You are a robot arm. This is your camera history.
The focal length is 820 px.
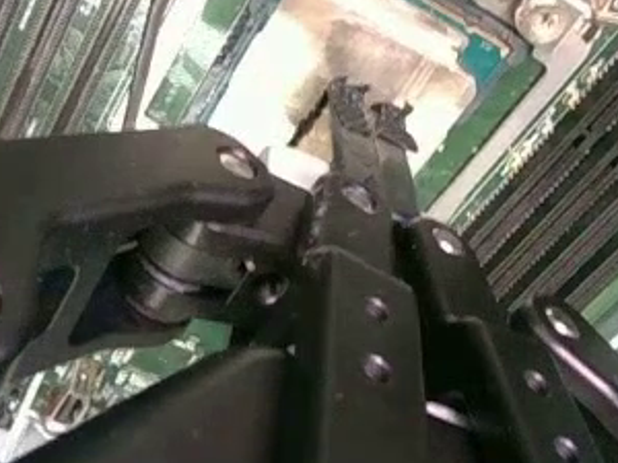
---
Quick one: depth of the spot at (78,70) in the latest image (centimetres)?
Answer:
Its depth is about 16.3 centimetres.
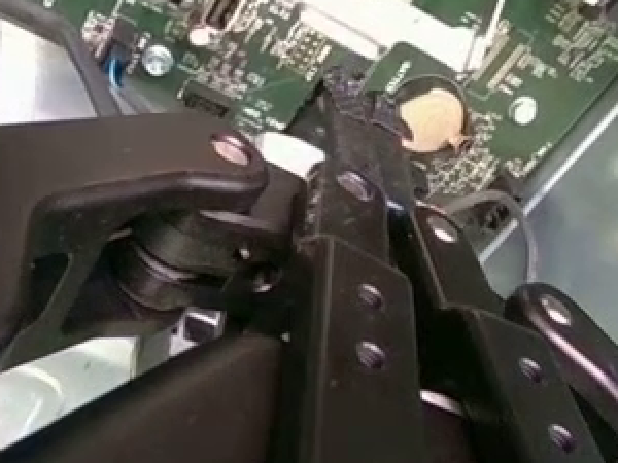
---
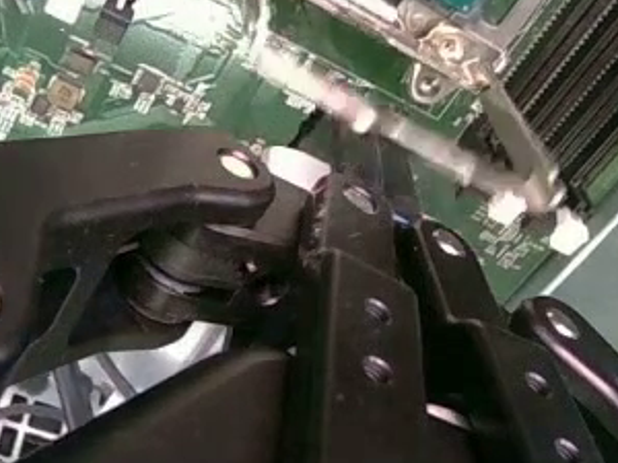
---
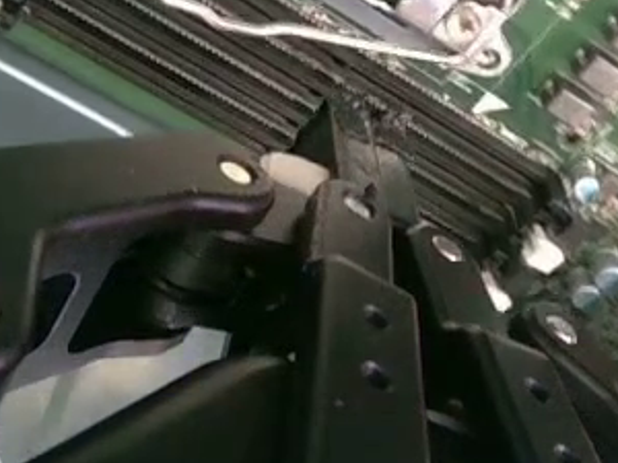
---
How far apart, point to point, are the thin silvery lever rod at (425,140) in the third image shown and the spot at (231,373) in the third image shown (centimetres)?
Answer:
13.6 centimetres or so.
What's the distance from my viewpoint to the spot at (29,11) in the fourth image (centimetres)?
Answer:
About 18.6 centimetres from the camera.
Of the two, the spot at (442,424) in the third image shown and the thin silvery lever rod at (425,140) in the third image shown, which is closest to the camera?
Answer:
That would be the spot at (442,424) in the third image shown.
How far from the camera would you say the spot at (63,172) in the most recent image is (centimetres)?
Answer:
Looks like 9.1 centimetres.
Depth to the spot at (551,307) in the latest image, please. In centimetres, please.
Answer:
The spot at (551,307) in the latest image sits about 12.3 centimetres away.
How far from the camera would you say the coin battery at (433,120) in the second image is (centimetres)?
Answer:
Somewhere near 22.2 centimetres.
